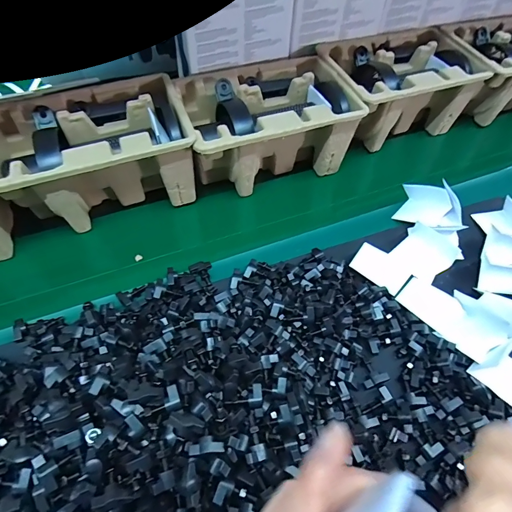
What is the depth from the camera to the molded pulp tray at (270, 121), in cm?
49.0
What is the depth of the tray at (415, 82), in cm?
55.0
